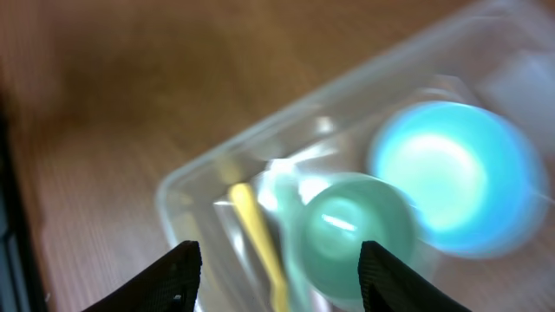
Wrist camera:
Q1. If the left half of the photo were blacked out, could you still see the part of the blue bowl located at [452, 154]?
A1. yes

Q2. Looking at this photo's reflection in a mirror, which side of the picture is the container located at [479, 61] on, left or right?
A2. left

